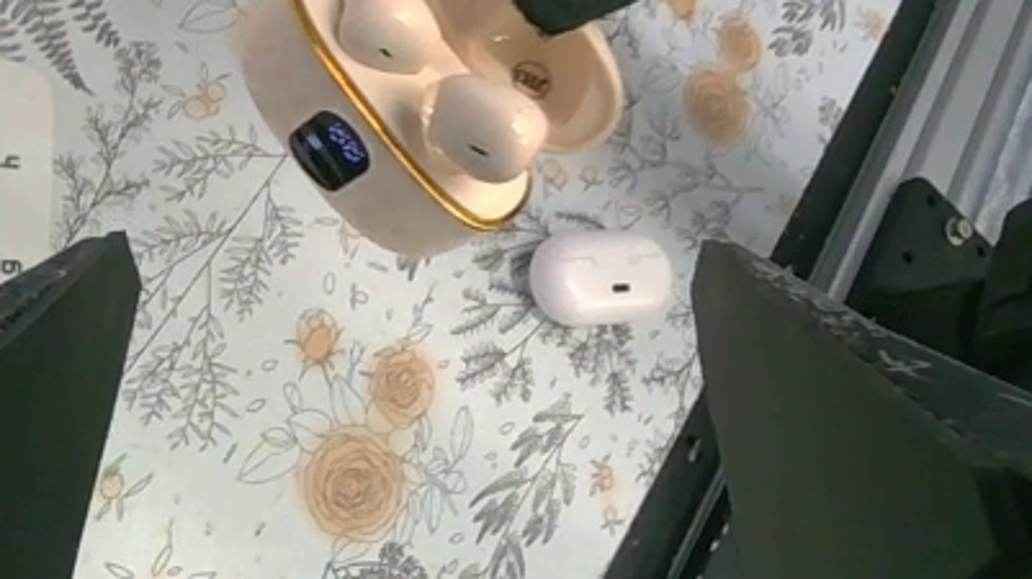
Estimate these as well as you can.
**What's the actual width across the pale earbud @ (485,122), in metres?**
0.017

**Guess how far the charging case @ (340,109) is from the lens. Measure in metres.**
0.174

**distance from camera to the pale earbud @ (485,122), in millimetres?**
165

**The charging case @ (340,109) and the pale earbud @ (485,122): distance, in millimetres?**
24

